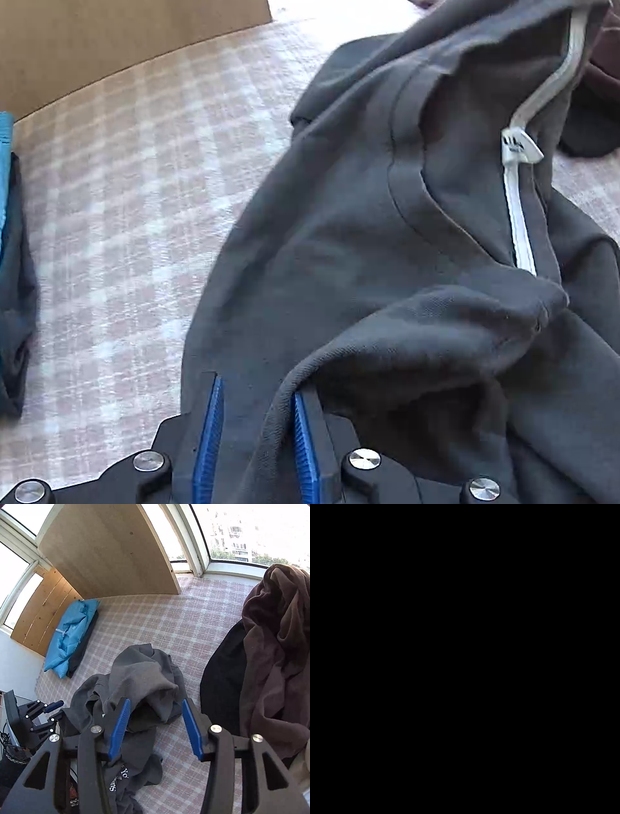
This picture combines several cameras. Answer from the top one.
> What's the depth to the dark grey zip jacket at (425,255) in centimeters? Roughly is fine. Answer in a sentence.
The depth of the dark grey zip jacket at (425,255) is 15 cm.
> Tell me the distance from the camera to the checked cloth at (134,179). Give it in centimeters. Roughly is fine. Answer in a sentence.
The photo places the checked cloth at (134,179) at a depth of 27 cm.
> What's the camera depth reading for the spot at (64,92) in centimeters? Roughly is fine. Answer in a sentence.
Relative to the camera, the spot at (64,92) sits at a depth of 35 cm.
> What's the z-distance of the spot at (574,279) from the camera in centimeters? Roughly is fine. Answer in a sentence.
The spot at (574,279) has a depth from the camera of 18 cm.
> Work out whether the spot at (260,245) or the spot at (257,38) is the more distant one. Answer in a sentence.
Comparing the spot at (260,245) with the spot at (257,38), the object at greater depth is the spot at (257,38).
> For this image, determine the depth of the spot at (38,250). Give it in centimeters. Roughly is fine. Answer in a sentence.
Measured from the camera, the spot at (38,250) is 25 cm away.
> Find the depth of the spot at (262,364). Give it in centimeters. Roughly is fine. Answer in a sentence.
The spot at (262,364) lies at roughly 15 cm from the camera.
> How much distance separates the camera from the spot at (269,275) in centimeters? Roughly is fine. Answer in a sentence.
Along the camera's viewing axis, the spot at (269,275) is 17 cm out.
